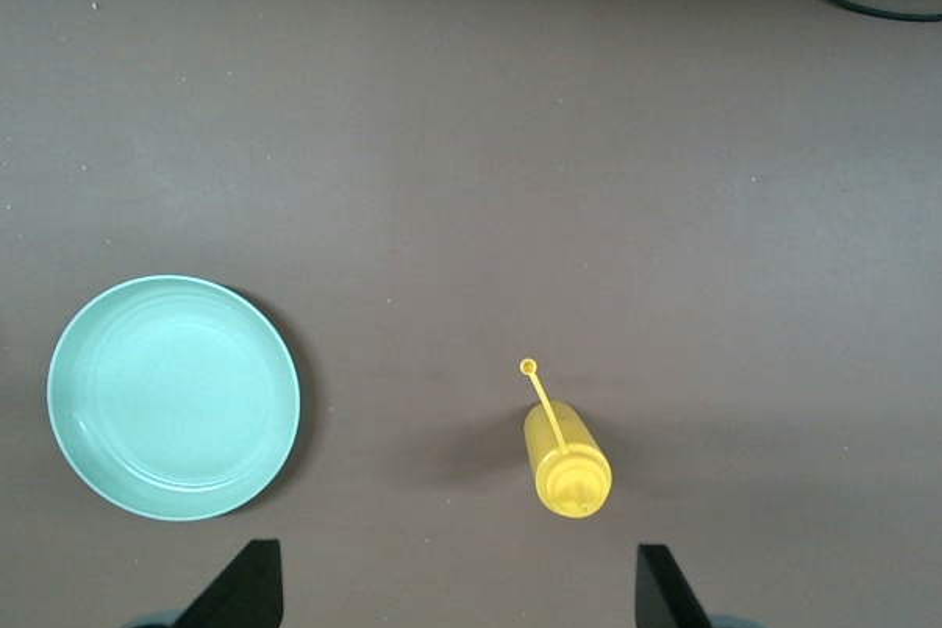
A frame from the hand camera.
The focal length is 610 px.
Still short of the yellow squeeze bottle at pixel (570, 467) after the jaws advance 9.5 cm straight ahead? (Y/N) Y
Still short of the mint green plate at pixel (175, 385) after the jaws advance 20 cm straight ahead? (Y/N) Y
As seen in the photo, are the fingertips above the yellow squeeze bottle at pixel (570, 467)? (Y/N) N
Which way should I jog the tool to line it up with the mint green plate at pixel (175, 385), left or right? Left
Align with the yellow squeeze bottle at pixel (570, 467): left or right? Right
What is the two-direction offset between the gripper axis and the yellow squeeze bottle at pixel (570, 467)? Right 5.3 cm, down 4.3 cm
